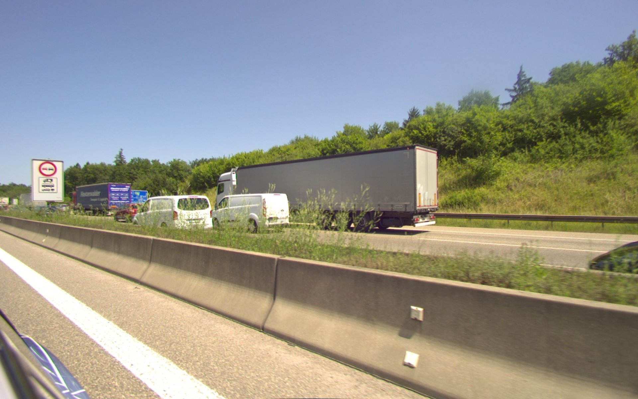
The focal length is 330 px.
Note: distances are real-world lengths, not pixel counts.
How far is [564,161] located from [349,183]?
1637 cm

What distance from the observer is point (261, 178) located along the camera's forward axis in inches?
860

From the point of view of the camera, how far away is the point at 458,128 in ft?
97.6

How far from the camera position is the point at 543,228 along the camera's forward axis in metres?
16.9

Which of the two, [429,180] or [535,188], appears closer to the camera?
[429,180]

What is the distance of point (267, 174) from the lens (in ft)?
70.3

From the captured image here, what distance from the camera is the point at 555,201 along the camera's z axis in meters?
20.0

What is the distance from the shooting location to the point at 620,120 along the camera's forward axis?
22378 millimetres

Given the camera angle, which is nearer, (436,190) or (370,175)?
(436,190)

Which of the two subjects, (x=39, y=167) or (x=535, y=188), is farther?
(x=535, y=188)

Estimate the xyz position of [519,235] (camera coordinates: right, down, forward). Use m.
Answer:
(9.10, 1.58, 14.66)

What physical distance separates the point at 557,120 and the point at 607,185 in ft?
23.0

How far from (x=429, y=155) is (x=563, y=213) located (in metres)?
10.8

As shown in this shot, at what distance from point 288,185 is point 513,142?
735 inches

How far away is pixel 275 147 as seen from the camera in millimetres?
47325

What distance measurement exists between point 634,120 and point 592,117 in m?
2.20

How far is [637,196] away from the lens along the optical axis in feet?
59.3

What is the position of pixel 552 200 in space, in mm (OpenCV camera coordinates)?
(14470, 122, 20150)

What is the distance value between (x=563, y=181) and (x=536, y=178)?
168 centimetres

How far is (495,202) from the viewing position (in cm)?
2216

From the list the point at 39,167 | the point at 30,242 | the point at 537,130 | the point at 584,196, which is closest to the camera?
the point at 30,242

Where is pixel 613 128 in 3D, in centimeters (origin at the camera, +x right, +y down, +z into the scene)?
(2044, -460, 2262)

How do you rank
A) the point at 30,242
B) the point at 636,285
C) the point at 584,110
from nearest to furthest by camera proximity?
the point at 636,285 < the point at 30,242 < the point at 584,110
